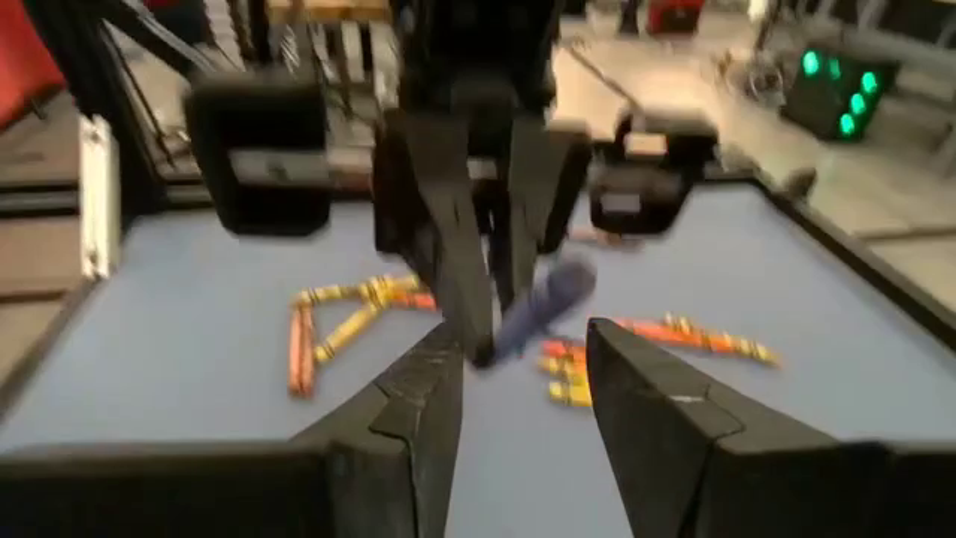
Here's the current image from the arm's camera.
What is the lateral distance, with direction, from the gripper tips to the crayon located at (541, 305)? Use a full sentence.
To be in line with the crayon located at (541, 305), the fingertips should slide 0.4 cm right.
